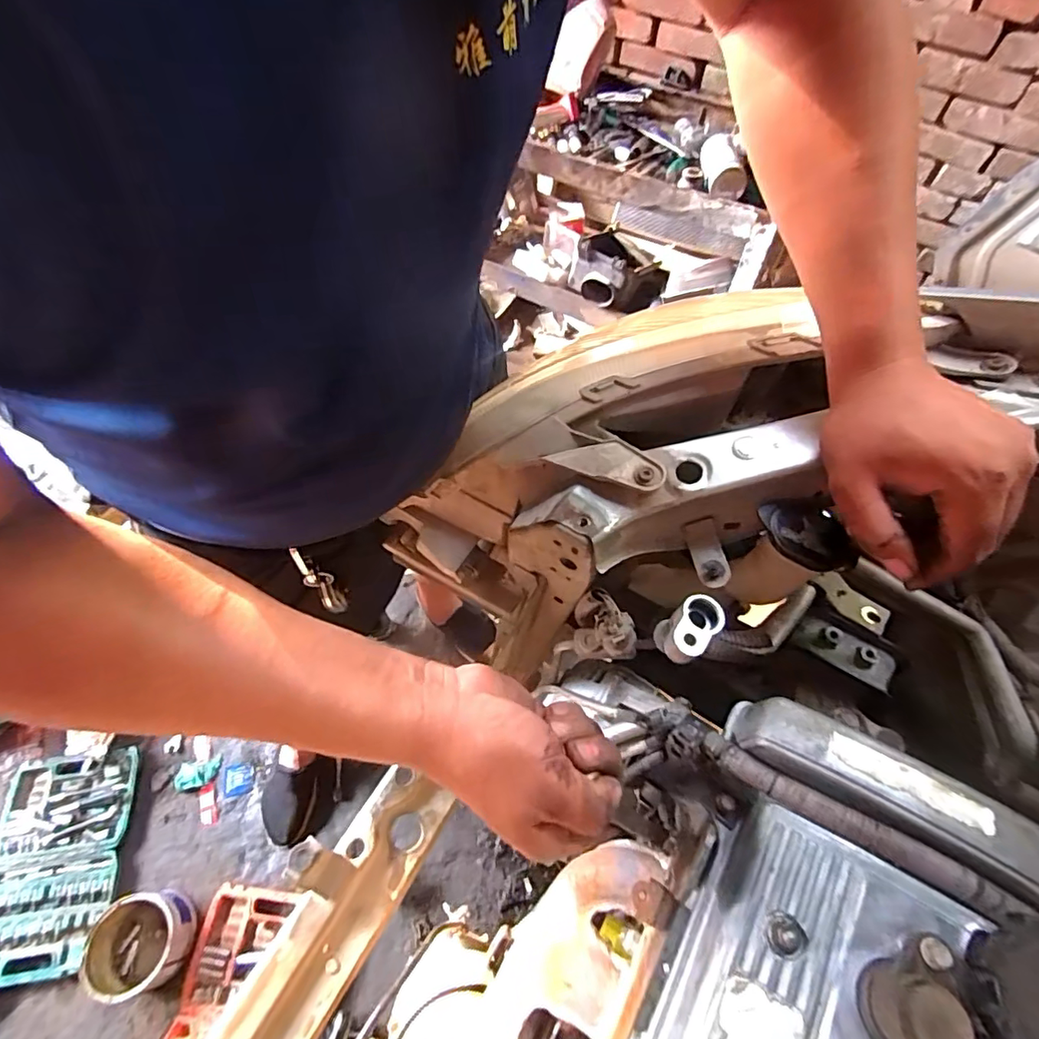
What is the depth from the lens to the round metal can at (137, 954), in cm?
101.1
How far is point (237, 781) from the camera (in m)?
1.208
